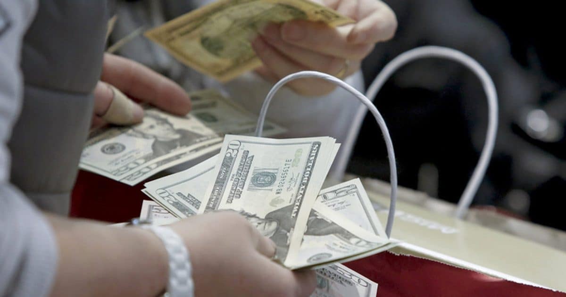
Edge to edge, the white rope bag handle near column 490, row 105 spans 142 mm.
